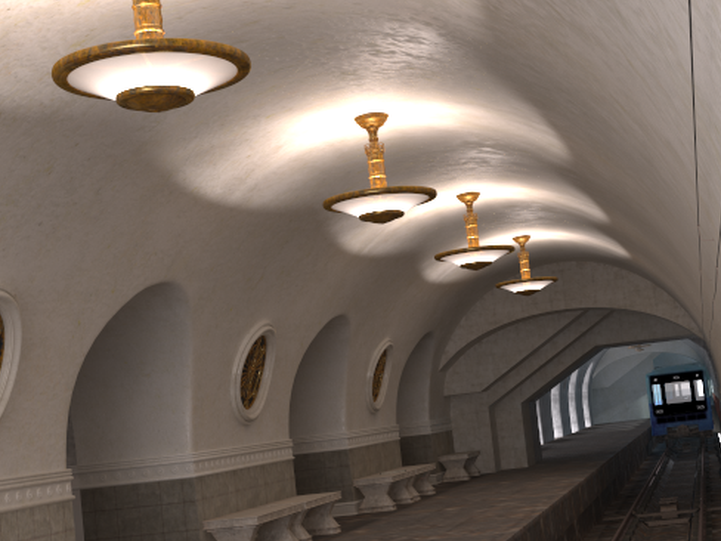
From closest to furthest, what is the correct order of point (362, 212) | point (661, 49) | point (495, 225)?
point (661, 49)
point (362, 212)
point (495, 225)

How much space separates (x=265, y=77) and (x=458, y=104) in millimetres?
1875

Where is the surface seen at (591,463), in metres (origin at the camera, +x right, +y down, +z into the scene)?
(4.68, 3.91, 26.21)

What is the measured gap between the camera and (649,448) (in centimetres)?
4793

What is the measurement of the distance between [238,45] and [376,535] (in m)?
7.91

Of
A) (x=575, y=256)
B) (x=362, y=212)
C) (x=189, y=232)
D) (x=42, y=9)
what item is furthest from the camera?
(x=575, y=256)

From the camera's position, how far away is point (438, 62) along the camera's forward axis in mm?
9499

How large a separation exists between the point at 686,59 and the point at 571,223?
50.2ft

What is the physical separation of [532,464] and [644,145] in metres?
21.7

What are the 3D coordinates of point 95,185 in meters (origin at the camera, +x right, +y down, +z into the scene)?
(-2.00, -0.64, 10.10)

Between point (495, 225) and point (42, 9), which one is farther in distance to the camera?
point (495, 225)

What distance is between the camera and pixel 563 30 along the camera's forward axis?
6244 millimetres

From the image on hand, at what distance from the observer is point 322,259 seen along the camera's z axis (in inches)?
626

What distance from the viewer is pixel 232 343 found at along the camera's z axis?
48.0ft

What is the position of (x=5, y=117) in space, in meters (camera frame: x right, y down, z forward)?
(-2.24, -0.96, 8.49)

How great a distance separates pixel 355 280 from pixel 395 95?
22.9 feet

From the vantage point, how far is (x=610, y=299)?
25124 mm

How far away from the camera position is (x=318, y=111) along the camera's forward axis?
36.6ft

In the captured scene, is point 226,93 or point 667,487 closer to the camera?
point 226,93

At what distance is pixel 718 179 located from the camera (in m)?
4.65

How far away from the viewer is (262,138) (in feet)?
37.2

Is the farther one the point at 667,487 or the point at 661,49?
the point at 667,487

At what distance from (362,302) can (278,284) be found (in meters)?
3.71
